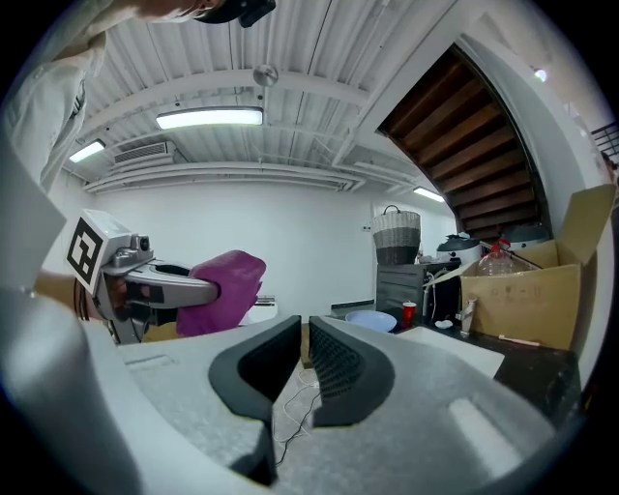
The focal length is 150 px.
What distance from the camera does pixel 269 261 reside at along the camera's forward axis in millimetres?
2325

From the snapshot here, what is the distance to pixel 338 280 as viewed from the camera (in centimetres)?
255.8

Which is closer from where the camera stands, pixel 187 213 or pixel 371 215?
pixel 187 213

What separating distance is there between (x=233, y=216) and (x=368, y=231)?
8.243ft

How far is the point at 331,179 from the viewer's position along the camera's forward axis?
2415 millimetres

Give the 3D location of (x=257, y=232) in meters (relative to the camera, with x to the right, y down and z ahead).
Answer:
(-0.816, -0.180, 2.328)

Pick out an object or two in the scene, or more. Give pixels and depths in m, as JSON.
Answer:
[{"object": "plate", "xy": [372, 318], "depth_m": 0.723}]

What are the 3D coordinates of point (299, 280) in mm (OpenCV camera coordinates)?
(-136, 627, 2399)

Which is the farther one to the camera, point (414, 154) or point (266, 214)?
point (266, 214)

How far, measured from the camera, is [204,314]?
0.424 feet

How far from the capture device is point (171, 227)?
1.97 metres

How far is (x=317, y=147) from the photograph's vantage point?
205.2 cm

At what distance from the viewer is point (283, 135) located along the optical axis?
1.81 meters

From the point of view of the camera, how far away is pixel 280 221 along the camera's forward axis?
2438 mm

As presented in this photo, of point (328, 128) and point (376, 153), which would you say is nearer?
point (328, 128)

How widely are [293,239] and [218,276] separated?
2.31 m

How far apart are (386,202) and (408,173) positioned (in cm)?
80.1

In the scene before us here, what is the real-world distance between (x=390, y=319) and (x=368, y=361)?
809mm
